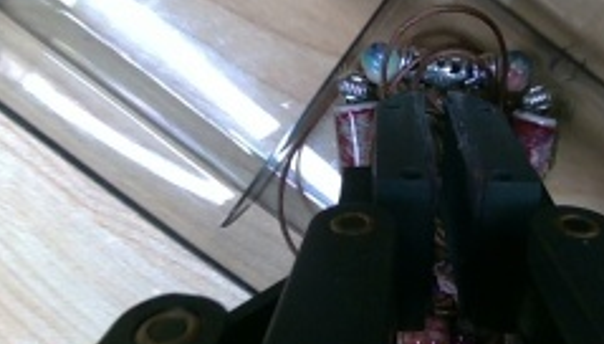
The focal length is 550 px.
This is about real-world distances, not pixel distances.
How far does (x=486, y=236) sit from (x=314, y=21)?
0.064m

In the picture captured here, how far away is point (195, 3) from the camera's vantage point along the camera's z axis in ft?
0.398

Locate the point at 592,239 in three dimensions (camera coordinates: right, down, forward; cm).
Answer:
(3.5, 0.8, 6.3)

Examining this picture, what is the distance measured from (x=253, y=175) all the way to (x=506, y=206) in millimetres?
68

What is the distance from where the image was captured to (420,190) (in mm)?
71

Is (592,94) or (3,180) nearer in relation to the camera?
(592,94)

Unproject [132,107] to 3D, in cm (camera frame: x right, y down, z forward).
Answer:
(-3.7, -1.5, 13.0)

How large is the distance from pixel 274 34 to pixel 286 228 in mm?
44

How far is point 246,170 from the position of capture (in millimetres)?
128

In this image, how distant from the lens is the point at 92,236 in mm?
139

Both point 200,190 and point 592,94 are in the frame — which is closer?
point 592,94

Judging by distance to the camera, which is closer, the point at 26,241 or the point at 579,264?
the point at 579,264

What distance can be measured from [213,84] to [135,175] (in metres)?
0.028

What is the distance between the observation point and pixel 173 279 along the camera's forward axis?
137mm

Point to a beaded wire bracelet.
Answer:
(438, 72)

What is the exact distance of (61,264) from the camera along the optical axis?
0.467ft

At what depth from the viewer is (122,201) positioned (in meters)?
0.136

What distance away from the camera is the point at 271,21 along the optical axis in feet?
0.389
